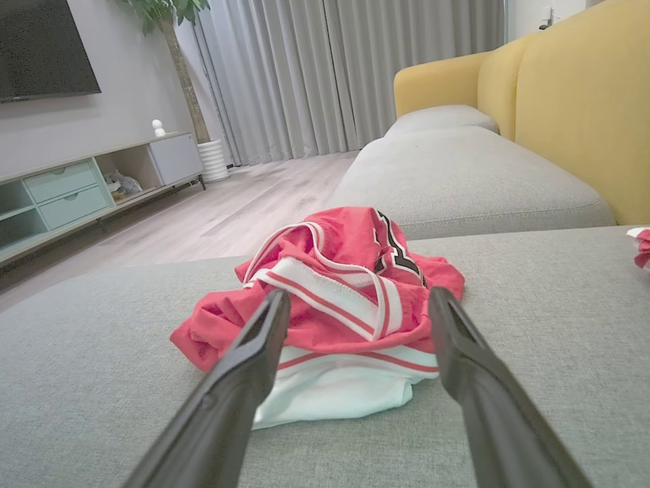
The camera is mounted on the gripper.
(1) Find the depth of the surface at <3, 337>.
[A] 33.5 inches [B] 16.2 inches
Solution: [B] 16.2 inches
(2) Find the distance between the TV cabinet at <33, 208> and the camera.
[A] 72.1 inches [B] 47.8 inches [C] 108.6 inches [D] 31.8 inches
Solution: [A] 72.1 inches
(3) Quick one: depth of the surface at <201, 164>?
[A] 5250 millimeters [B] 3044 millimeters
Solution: [B] 3044 millimeters
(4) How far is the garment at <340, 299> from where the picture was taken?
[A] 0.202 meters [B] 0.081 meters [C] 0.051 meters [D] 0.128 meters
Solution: [A] 0.202 meters
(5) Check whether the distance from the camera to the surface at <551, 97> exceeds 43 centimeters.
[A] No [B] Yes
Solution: [B] Yes
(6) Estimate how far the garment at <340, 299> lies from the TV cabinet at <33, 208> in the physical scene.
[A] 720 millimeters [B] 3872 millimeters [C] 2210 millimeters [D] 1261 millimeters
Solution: [C] 2210 millimeters
